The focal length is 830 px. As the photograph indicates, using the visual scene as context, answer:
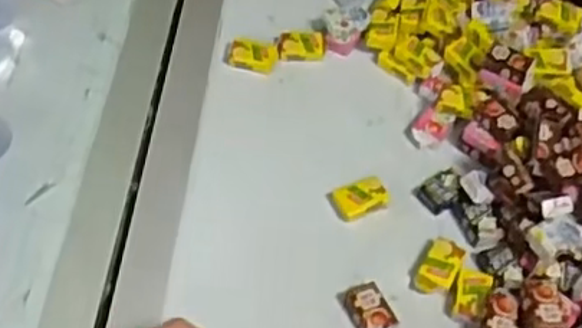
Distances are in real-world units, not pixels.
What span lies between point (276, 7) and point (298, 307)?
0.207 m

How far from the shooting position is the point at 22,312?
1.307 ft

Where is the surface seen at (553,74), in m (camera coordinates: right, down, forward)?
(0.146, -0.050, 0.462)

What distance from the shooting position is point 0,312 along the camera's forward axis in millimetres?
398

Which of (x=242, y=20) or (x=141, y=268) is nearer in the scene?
(x=141, y=268)

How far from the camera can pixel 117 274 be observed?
0.413 m

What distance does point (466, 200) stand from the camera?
438 millimetres

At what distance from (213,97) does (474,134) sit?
149mm

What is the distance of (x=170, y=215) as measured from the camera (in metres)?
0.433

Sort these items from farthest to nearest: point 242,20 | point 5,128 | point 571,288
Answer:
point 242,20, point 5,128, point 571,288

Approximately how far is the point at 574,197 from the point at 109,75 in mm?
267

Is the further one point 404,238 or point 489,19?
point 489,19

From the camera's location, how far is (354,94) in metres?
0.486

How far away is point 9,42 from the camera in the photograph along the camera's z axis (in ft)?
1.645

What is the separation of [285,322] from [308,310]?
0.044 feet

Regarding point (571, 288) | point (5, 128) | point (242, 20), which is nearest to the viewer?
point (571, 288)

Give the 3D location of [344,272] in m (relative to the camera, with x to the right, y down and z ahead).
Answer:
(0.027, 0.054, 0.419)

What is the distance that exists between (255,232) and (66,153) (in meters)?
0.113

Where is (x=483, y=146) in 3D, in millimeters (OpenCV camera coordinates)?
(104, -10, 452)

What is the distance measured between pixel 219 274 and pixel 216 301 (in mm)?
15

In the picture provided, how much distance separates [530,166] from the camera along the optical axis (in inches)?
17.11

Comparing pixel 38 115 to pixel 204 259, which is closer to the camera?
pixel 204 259

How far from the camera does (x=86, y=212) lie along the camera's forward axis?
0.434 metres
